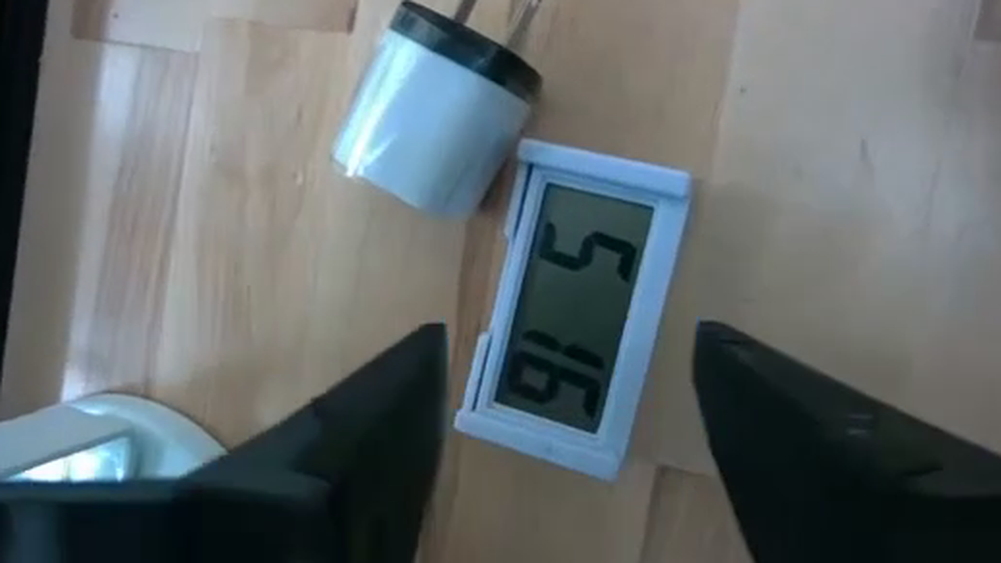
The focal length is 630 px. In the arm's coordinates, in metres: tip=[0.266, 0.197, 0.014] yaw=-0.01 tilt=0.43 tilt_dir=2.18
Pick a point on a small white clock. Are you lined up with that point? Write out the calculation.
Small white clock: at (598, 203)
Going straight down, the gripper lands at: (592, 329)
Offset right in the picture ~ 0.001 m
Offset up in the picture ~ 0.026 m
Picture right, in the arm's axes = (cos(yaw), sin(yaw)) = (cos(-0.01), sin(-0.01)) = (1.000, -0.010)
Picture up, in the arm's axes = (-sin(yaw), cos(yaw)) = (0.010, 1.000)
Move = offset right * picture right + offset up * picture up = 0.001 * (1.000, -0.010) + 0.026 * (0.010, 1.000) = (0.001, 0.026) m
Target = tip + move = (0.266, 0.197) + (0.001, 0.026) = (0.267, 0.223) m
Distance to move = sqrt(0.001**2 + 0.026**2) = 0.026 m
Lined up (within 0.02 m)? 0.026 >= 0.02, so no
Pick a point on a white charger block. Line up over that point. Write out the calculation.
White charger block: at (448, 87)
Going straight down, the gripper lands at: (592, 329)
Offset right in the picture ~ -0.022 m
Offset up in the picture ~ 0.046 m
Picture right, in the arm's axes = (cos(yaw), sin(yaw)) = (cos(-0.01), sin(-0.01)) = (1.000, -0.010)
Picture up, in the arm's axes = (-sin(yaw), cos(yaw)) = (0.010, 1.000)
Move = offset right * picture right + offset up * picture up = -0.022 * (1.000, -0.010) + 0.046 * (0.010, 1.000) = (-0.022, 0.046) m
Target = tip + move = (0.266, 0.197) + (-0.022, 0.046) = (0.244, 0.243) m
Distance to move = sqrt((-0.022)**2 + 0.046**2) = 0.051 m
Lined up before moving (within 0.02 m)? 0.051 >= 0.02, so no
